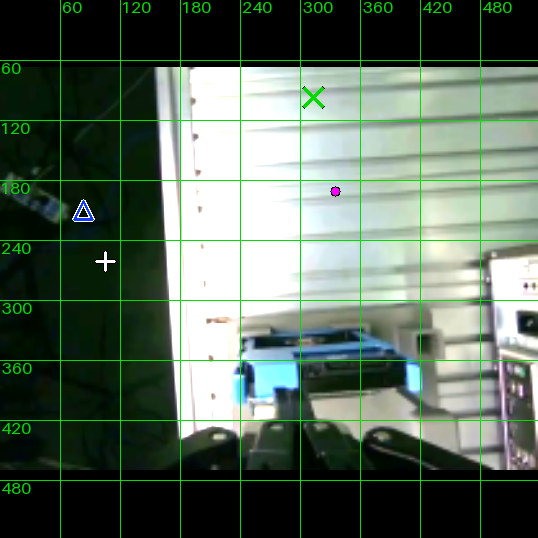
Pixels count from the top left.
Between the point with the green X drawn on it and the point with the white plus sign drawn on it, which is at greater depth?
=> The point with the white plus sign drawn on it
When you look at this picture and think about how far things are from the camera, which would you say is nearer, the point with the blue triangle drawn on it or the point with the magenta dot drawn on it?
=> The point with the magenta dot drawn on it
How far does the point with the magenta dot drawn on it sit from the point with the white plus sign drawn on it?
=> 103.4 centimetres
